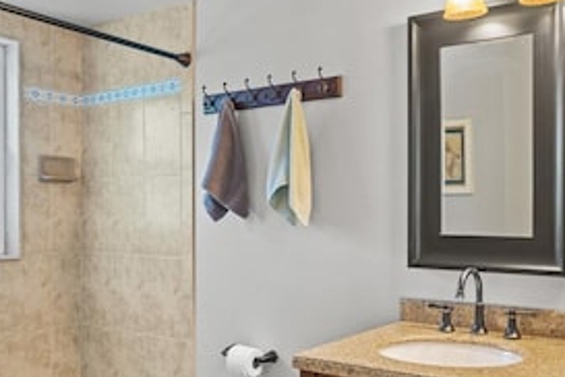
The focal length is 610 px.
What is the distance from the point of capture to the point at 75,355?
10.7 feet

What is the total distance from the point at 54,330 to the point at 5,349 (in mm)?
235

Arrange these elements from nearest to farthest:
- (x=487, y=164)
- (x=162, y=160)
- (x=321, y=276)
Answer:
(x=487, y=164), (x=321, y=276), (x=162, y=160)

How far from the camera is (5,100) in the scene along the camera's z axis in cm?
313

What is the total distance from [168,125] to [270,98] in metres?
0.64

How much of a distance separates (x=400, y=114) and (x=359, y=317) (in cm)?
74

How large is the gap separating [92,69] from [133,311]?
4.02 ft

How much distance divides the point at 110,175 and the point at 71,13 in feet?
2.49

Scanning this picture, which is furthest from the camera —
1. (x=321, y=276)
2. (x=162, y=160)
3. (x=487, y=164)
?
(x=162, y=160)

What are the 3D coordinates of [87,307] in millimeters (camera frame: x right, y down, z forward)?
(-945, 607, 3252)

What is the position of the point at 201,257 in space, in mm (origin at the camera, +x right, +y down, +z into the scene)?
(-327, 306, 2722)

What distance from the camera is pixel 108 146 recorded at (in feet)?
10.5

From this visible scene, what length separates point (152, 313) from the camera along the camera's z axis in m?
2.94

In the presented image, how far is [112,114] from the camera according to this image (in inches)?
125

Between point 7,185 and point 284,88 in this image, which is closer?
point 284,88

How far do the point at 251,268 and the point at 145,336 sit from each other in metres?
0.76

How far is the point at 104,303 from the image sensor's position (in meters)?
3.16

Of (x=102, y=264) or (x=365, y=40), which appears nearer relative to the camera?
(x=365, y=40)

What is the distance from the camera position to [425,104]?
6.67ft

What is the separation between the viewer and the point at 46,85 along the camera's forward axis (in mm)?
3208

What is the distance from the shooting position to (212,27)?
107 inches

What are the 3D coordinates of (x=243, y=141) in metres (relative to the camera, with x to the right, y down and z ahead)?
(-0.14, -0.19, 2.56)

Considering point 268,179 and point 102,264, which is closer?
point 268,179
